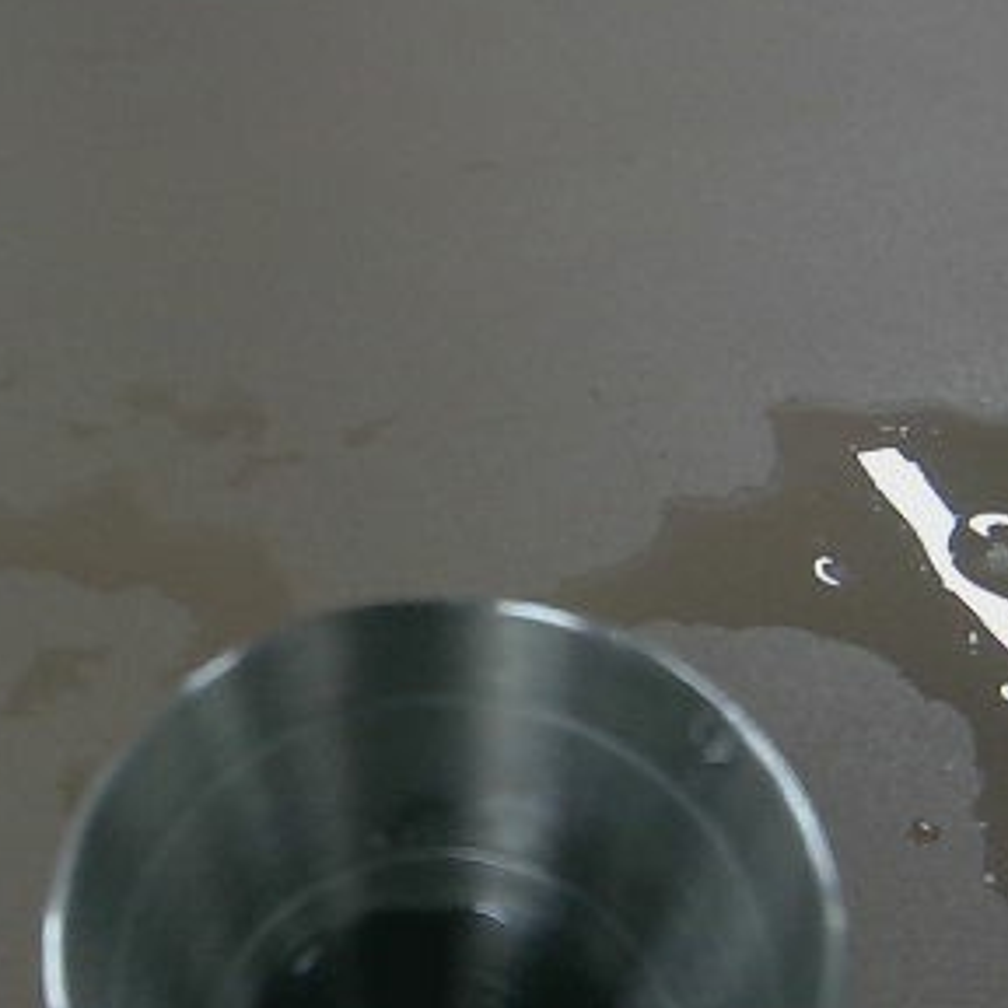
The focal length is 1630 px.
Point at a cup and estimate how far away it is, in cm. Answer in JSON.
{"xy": [442, 936], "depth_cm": 18.7}
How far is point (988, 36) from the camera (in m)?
0.391
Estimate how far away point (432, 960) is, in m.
0.187
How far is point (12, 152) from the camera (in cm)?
38.2
